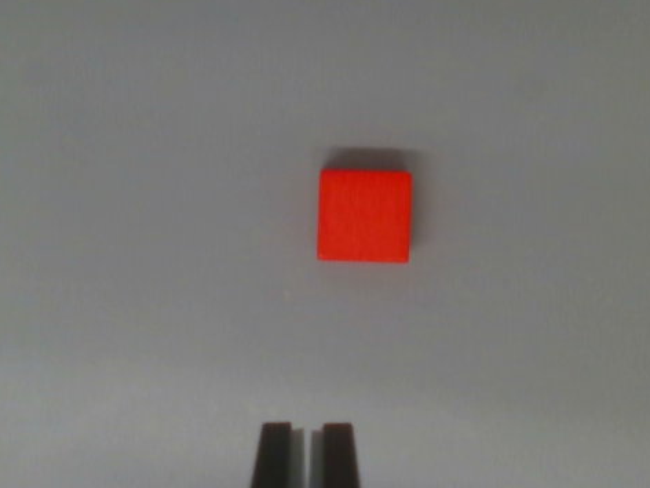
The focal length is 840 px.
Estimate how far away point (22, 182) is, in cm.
42.3
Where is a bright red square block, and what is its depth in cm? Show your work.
Location: (364, 225)
Edges: (318, 214), (409, 217)
Size in the image = sqrt((409 - 318)^2 + (217 - 214)^2) = 91 px
True size: about 4.3 cm
Distance from the camera = focal length * true size / size in the image = 840 * 4.3 / 91 = 39.7 cm
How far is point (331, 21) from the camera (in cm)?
41.8
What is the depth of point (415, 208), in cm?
42.1
